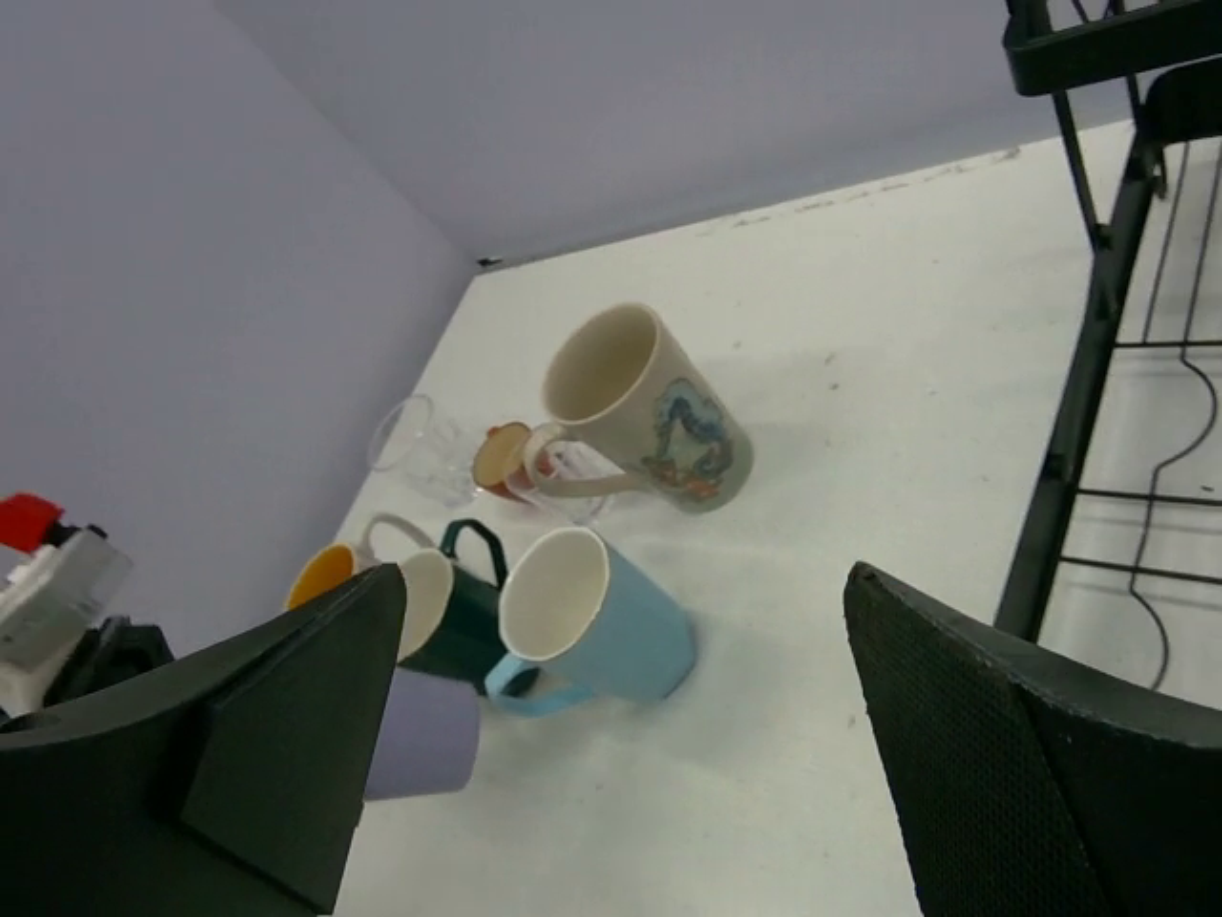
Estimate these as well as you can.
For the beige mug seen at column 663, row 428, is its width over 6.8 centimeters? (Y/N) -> Y
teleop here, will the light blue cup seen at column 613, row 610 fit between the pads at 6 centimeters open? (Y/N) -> N
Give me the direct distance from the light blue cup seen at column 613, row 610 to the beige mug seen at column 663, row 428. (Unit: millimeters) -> 120 millimeters
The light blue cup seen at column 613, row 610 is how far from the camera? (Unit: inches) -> 16.1 inches
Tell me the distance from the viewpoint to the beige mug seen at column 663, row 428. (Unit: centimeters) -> 46.4 centimeters
